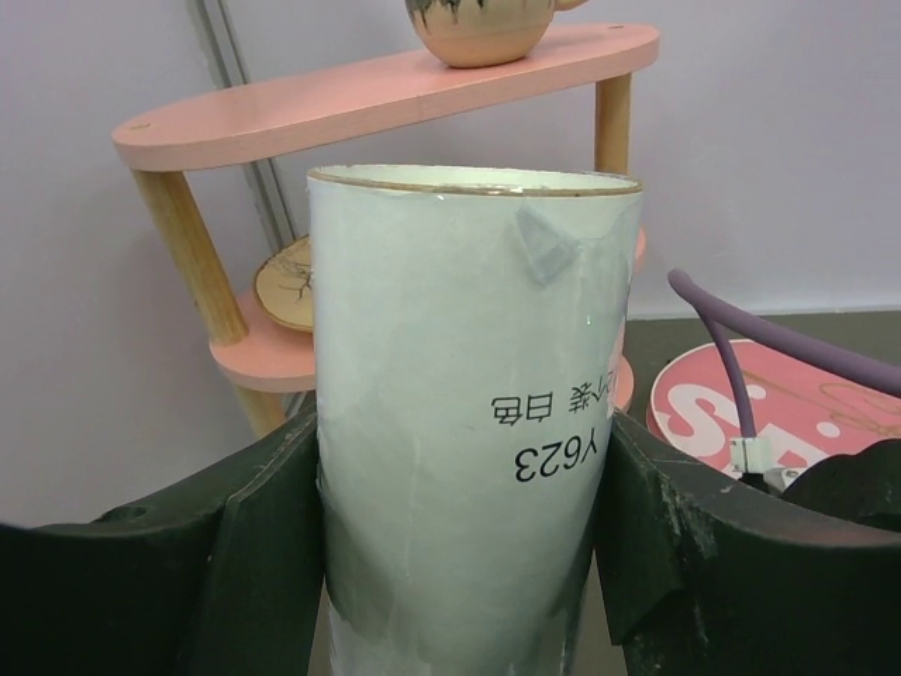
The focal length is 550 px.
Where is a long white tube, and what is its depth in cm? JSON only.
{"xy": [465, 296], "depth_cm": 7.8}
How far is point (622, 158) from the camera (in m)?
0.484
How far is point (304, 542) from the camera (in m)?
0.110
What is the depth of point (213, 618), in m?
0.071
